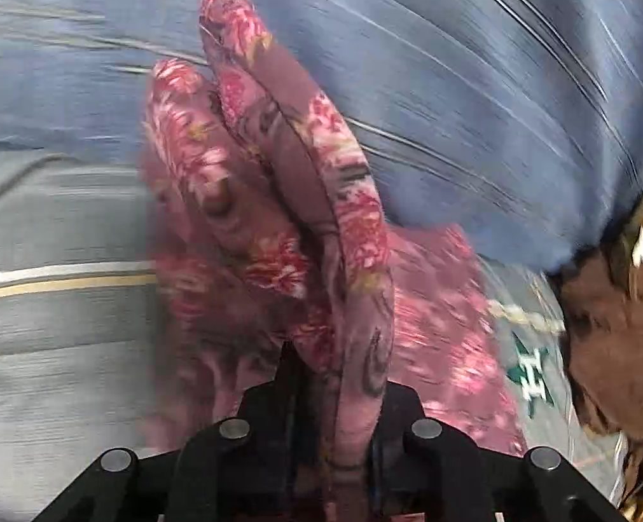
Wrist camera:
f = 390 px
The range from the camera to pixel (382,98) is 24.0 centimeters.
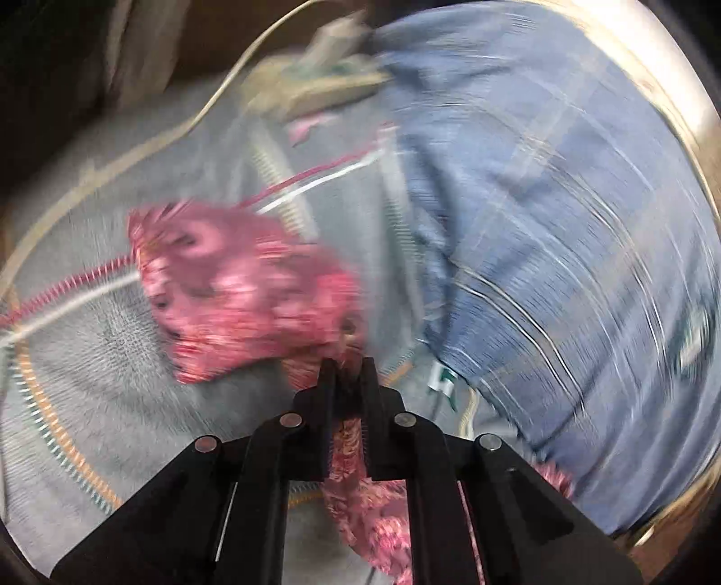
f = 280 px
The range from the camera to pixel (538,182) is 16.3 centimeters.
